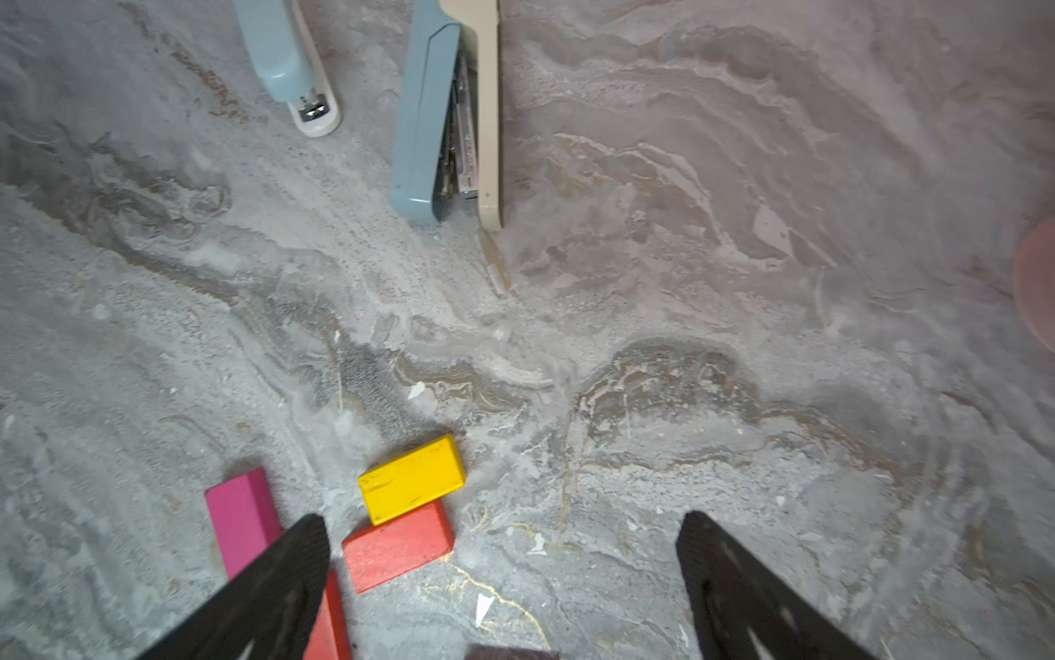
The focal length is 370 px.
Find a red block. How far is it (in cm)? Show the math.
Position in the image: (397, 546)
Edge pixels: (348, 566), (449, 525)
Size in pixels = sqrt((449 - 348)^2 + (566 - 525)^2) = 109 px
Real size ≈ 6.3 cm
Distance from the camera = focal length * real size / size in pixels = 370 * 6.3 / 109 = 21.4 cm
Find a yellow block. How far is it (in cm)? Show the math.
Position in the image: (423, 475)
Edge pixels: (365, 502), (459, 458)
Size in pixels = sqrt((459 - 365)^2 + (502 - 458)^2) = 104 px
Real size ≈ 6.0 cm
Distance from the camera = focal length * real size / size in pixels = 370 * 6.0 / 104 = 21.3 cm
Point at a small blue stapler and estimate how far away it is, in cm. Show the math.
Position in the image: (445, 157)
Edge pixels: (398, 115), (499, 115)
Size in pixels = 499 - 398 = 101 px
Real size ≈ 5.9 cm
Distance from the camera = focal length * real size / size in pixels = 370 * 5.9 / 101 = 21.6 cm
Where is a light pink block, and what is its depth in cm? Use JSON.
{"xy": [239, 502], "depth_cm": 21.9}
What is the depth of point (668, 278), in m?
0.242
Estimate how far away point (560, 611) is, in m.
0.227
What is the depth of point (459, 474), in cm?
21.9
